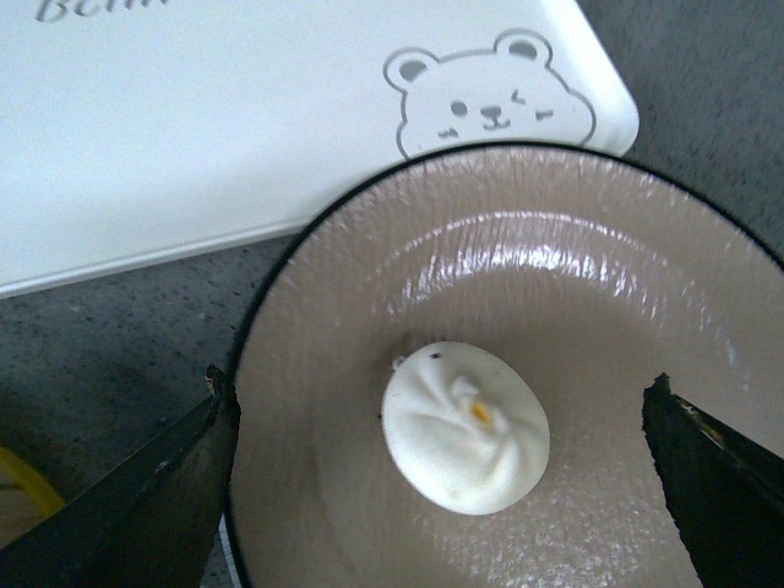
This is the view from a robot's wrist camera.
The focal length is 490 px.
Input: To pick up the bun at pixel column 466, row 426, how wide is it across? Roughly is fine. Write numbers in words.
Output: Two inches
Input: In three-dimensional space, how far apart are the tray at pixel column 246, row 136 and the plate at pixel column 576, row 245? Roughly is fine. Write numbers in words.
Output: Seven inches
